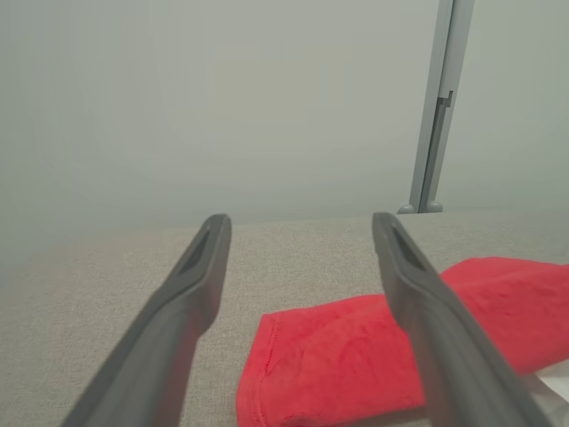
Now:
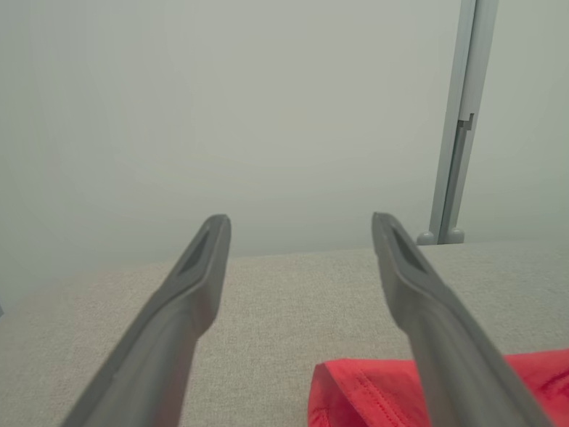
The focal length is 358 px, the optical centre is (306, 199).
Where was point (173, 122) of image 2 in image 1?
[163, 96]
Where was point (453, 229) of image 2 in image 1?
[433, 202]
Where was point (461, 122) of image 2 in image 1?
[440, 99]
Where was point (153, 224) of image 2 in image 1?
[144, 197]
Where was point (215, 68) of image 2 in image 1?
[203, 43]
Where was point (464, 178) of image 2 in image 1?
[443, 153]
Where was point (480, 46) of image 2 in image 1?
[460, 25]
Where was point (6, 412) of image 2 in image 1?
[18, 354]
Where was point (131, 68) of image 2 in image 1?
[120, 42]
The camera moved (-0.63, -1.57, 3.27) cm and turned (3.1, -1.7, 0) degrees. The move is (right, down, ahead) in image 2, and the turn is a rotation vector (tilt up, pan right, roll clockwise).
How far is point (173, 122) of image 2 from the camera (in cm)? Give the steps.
Match in image 1: (163, 96)
Lens distortion: small
Corrected for the turn = (163, 96) rotated by (-3.1, 1.7, 0) degrees = (177, 118)
Disparity in x = 177 − 173 = 4 px, too small to triangulate
Depth by eye ≈ 65.2 cm
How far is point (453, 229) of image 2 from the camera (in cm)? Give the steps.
Match in image 1: (433, 202)
Lens distortion: small
Corrected for the turn = (433, 202) rotated by (-3.1, 1.7, 0) degrees = (445, 222)
Disparity in x = 445 − 453 = -8 px, too small to triangulate
Depth by eye ≈ 83.3 cm
